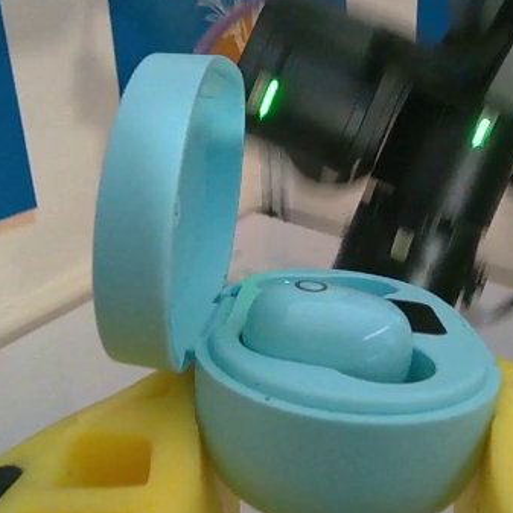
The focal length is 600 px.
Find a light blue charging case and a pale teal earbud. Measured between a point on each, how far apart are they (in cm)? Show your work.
Light blue charging case: at (332, 451), depth: about 6.0 cm
Pale teal earbud: at (309, 321), depth: about 7.0 cm
Gap across the image: about 1.1 cm
Depth gap = 7.0 - 6.0 = 1.0 cm
Straight-line distance = sqrt(gap across the image^2 + depth gap^2) = sqrt(1.1^2 + 1.0^2) = 1.5 cm
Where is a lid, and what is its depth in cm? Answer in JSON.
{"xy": [174, 160], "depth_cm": 6.0}
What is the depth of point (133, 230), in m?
0.060
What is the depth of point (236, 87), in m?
0.090
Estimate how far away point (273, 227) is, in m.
0.906
